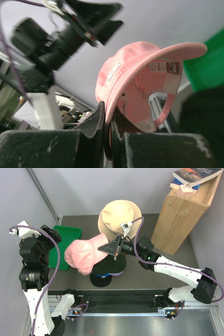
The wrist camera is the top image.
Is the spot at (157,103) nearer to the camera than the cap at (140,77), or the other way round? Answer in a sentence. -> It's the cap at (140,77).
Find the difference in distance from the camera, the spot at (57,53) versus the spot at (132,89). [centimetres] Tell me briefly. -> By about 12.2 cm.
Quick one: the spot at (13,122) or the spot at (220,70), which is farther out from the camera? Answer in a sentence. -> The spot at (13,122) is farther.
